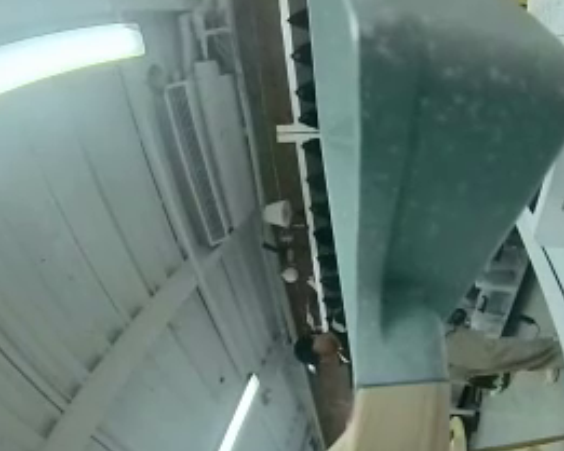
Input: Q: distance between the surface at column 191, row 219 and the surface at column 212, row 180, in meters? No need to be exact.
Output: Around 0.40 meters
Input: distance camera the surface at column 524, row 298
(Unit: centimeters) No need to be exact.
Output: Around 202 centimeters
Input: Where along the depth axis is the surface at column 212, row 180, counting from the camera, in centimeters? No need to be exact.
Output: Around 258 centimeters
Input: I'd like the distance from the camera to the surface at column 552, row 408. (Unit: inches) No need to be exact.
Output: Around 51 inches
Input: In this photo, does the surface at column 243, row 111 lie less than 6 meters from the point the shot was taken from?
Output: Yes
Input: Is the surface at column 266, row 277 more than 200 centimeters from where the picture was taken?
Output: Yes
